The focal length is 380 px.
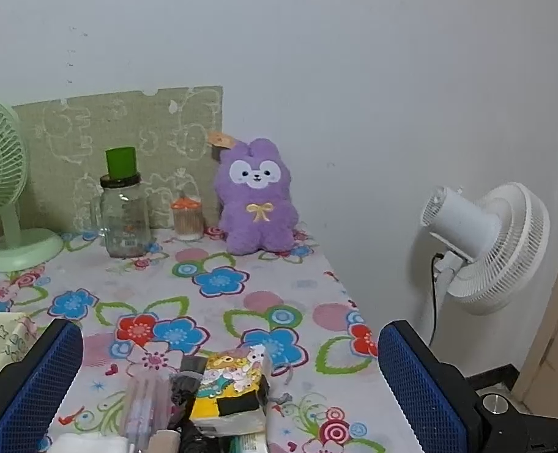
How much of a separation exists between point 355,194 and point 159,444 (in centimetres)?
66.3

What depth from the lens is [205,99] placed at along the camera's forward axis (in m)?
0.684

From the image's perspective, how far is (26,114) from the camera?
61.5 cm

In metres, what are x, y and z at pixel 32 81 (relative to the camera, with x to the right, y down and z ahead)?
(-0.485, -0.294, 0.594)

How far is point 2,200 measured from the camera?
486 mm

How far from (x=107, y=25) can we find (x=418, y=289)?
0.943 metres

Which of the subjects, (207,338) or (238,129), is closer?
(207,338)

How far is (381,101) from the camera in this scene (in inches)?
29.41

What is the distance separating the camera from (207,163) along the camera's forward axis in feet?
2.388

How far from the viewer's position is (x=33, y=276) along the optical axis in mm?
530

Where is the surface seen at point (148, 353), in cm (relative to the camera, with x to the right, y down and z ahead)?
(-14.2, 14.3, 38.7)

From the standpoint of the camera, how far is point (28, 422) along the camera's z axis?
0.064 meters

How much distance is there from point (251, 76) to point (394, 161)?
1.169 ft

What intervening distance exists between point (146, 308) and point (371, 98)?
59.2cm

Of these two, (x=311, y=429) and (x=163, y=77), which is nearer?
(x=311, y=429)

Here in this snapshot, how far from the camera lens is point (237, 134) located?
719 millimetres

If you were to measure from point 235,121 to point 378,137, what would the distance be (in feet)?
0.999

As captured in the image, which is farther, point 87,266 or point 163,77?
point 163,77

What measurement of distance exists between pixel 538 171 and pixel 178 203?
966 mm

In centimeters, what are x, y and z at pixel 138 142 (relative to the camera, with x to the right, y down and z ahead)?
(-27.2, -16.4, 68.8)

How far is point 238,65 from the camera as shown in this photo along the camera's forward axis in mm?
671

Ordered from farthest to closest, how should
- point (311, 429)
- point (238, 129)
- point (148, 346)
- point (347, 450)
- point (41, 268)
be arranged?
point (238, 129) → point (41, 268) → point (148, 346) → point (311, 429) → point (347, 450)

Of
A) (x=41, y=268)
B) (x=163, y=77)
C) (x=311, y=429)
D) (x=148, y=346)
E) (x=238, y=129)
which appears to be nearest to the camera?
(x=311, y=429)
